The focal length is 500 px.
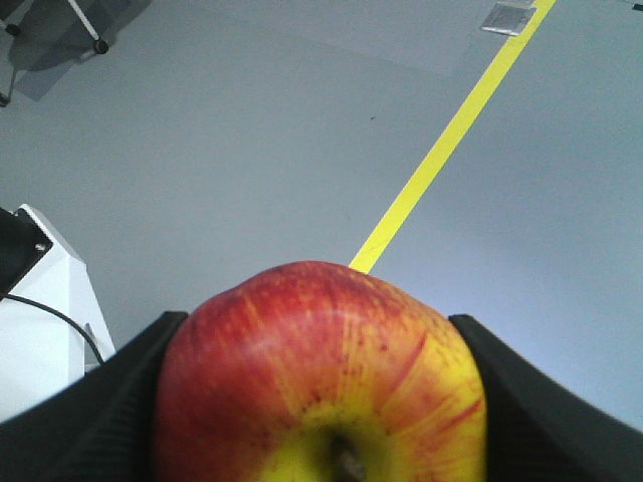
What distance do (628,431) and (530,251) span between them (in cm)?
113.6

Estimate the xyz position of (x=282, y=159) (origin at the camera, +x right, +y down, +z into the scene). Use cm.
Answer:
(-11.5, -20.3, 152.0)

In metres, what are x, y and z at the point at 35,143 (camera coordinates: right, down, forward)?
(-1.137, -0.329, 2.004)

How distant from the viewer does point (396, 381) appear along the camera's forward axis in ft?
0.300

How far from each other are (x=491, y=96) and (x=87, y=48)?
1.790m

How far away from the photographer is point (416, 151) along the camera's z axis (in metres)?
1.365

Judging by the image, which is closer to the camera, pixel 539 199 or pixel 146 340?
pixel 146 340

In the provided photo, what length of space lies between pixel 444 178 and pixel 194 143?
0.865 metres

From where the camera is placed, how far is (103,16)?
2.361 meters

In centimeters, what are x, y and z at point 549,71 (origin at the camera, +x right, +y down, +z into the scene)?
(61.3, -41.2, 134.1)

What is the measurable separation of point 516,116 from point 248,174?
0.781 metres

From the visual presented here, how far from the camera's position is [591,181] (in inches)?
45.63

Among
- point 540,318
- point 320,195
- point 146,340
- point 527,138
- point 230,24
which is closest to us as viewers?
point 146,340

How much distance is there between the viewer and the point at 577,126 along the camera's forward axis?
1.235m

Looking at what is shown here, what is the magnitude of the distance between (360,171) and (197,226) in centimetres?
51.9

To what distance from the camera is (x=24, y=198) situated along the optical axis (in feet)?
6.072

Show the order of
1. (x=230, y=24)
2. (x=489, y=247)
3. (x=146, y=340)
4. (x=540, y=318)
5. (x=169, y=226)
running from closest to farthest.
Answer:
(x=146, y=340) < (x=540, y=318) < (x=489, y=247) < (x=169, y=226) < (x=230, y=24)

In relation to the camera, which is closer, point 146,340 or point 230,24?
point 146,340

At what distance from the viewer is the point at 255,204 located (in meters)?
1.470

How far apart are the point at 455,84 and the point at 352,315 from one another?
1.449m

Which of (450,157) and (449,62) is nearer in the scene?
(450,157)

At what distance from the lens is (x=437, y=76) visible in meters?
1.466

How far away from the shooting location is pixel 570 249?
1103 mm
